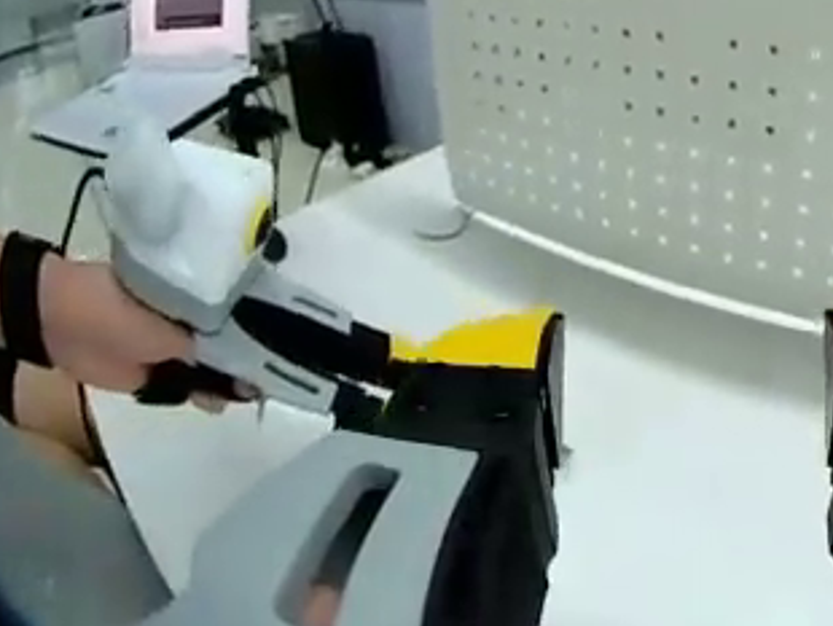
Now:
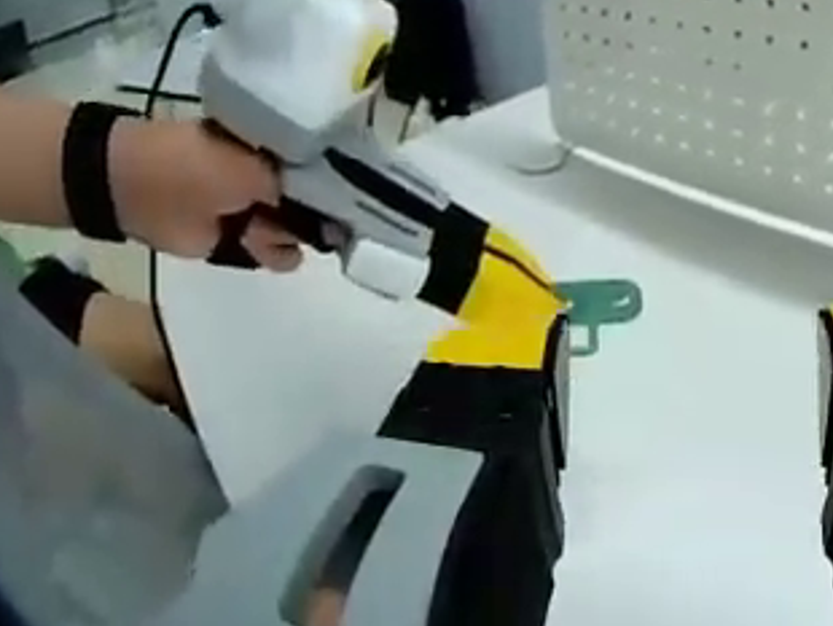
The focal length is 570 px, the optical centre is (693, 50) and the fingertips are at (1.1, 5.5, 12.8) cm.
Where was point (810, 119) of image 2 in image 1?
[704, 191]
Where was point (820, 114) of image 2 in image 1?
[714, 185]
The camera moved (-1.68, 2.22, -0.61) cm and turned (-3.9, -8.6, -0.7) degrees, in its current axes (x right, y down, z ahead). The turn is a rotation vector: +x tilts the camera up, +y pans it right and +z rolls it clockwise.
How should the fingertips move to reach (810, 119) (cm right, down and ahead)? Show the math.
Same point in image 1: (704, 191)
Lens distortion: small
With the camera's turn undone = (704, 191) rotated by (3.9, 8.6, 0.7) degrees = (788, 153)
Shift in y = 153 - 119 = 34 px
Pixels from centre = 153 - 50 = 103 px
Depth = (focal length * move down - pixels from centre * move ahead) / shift = (570 * 2.22 - 103 * (-0.61)) / 34 = (1265.4 - (-62.83)) / 34 = 1328.23 / 34 = 39.1 cm
Right of the camera ~ 8.1 cm
Down from the camera ~ 4.9 cm
Offset = (right, down, depth) - fingertips = (8.1, 4.9, 39.1) - (1.1, 5.5, 12.8) = (7.0, -0.6, 26.3) cm
Between the fingers? no
